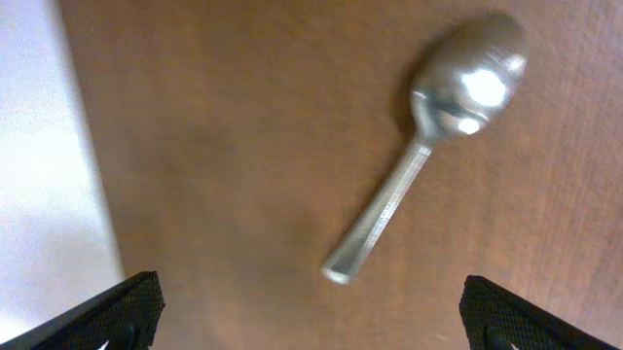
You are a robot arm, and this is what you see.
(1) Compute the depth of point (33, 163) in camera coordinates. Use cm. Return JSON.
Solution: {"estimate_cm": 25.1}
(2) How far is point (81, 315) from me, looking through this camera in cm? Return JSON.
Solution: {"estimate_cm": 6.6}
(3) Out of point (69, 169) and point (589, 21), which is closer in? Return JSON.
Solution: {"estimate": "point (589, 21)"}
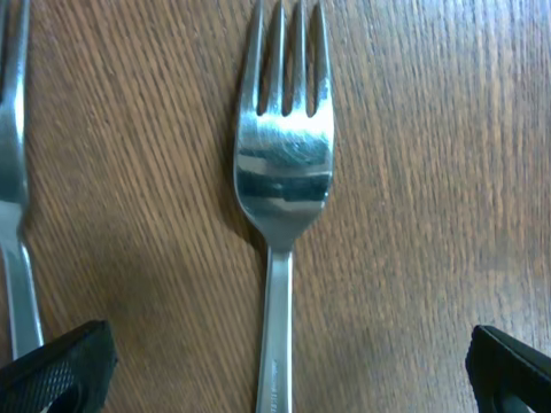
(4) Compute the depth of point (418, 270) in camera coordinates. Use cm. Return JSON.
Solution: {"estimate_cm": 12.5}
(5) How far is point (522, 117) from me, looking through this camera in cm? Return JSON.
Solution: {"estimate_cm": 11.1}
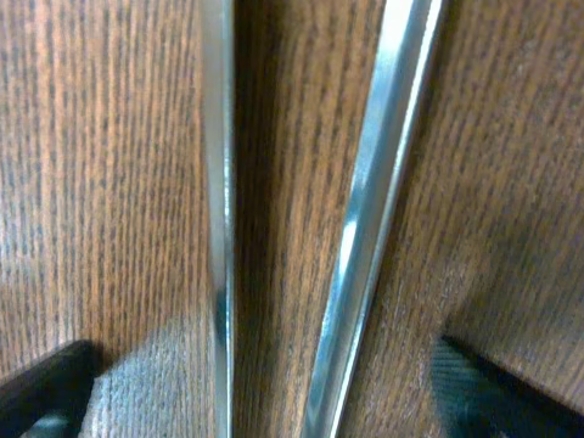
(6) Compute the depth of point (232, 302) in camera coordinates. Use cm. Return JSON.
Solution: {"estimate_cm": 9.0}
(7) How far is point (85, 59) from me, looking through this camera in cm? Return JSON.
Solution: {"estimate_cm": 6.9}
